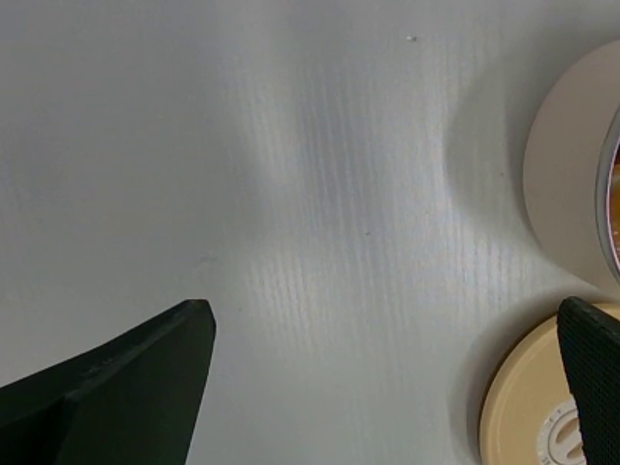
- What is the distance between the camera and the point at column 26, row 234 (cm)? No need to be exact. Just the number.
= 23
- The point at column 211, row 100 — depth (cm)? No need to be exact. Just the number.
= 23
- What's the depth of the point at column 258, row 389 in this frame (cm)? No need to be exact. Just the number.
= 26
- Estimate the distance from the camera to the point at column 132, row 52. Use cm. No need to be exact. Just the number.
= 22
- I want to know how far the point at column 132, row 52 is from the point at column 258, row 389. Use cm. No need to be exact. Just the number.
= 14
- how far apart the point at column 524, row 342 and the point at column 491, row 126
Use cm. No need to be exact. Just the number.
= 10
- Let me check the distance from the point at column 275, row 177 to the point at column 211, row 100. Use cm. No need to be exact. Just the number.
= 4
- Compute the depth of the point at column 491, row 126 in camera coordinates. Use cm. No need to be exact. Just the number.
= 25
